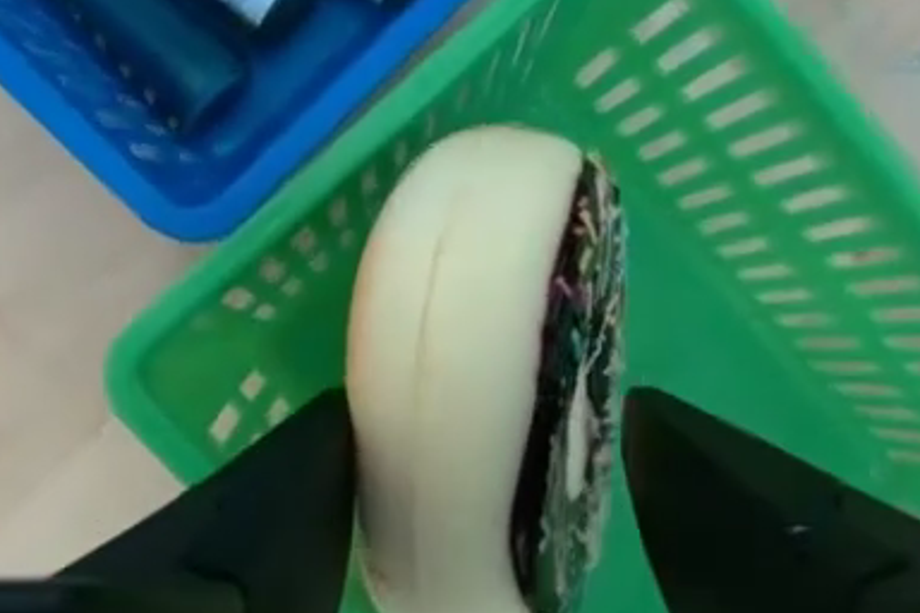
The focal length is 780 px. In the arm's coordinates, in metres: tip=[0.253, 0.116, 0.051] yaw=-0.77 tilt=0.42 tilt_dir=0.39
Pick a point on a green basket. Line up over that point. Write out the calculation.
Green basket: pixel (794, 250)
Going straight down, the gripper lands at: (487, 414)
Error right in the image: about 0.070 m
Error up in the image: about 0.026 m
Image right, in the arm's axes = (cos(yaw), sin(yaw)) = (cos(-0.77), sin(-0.77)) = (0.718, -0.696)
Image up, in the arm's axes = (-sin(yaw), cos(yaw)) = (0.696, 0.718)
Move = error right * image right + error up * image up = 0.070 * (0.718, -0.696) + 0.026 * (0.696, 0.718) = (0.068, -0.030) m
Goal = tip + move = (0.253, 0.116) + (0.068, -0.030) = (0.321, 0.086) m
Length of the move = sqrt(0.068^2 + (-0.030)^2) = 0.074 m
Lined up already (within 0.02 m)? 0.074 >= 0.02, so no
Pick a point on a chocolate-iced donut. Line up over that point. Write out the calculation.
Chocolate-iced donut: pixel (468, 391)
Going straight down, the gripper lands at: (487, 414)
Error right in the image: about -0.007 m
Error up in the image: about 0.006 m
Image right, in the arm's axes = (cos(yaw), sin(yaw)) = (cos(-0.77), sin(-0.77)) = (0.718, -0.696)
Image up, in the arm's axes = (-sin(yaw), cos(yaw)) = (0.696, 0.718)
Move = error right * image right + error up * image up = -0.007 * (0.718, -0.696) + 0.006 * (0.696, 0.718) = (-0.001, 0.009) m
Goal = tip + move = (0.253, 0.116) + (-0.001, 0.009) = (0.252, 0.125) m
Length of the move = sqrt((-0.001)^2 + 0.009^2) = 0.009 m
Lined up already (within 0.02 m)? 0.009 < 0.02, so yes
